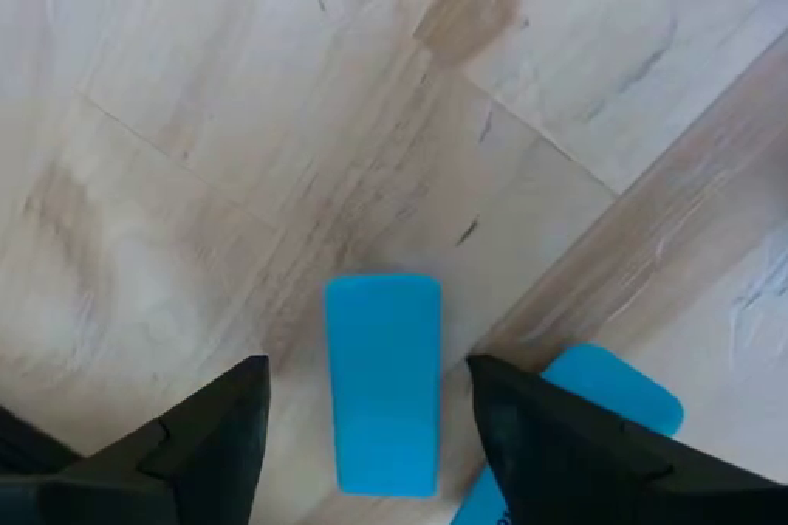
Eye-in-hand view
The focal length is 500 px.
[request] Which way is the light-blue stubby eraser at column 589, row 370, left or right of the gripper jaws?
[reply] Right
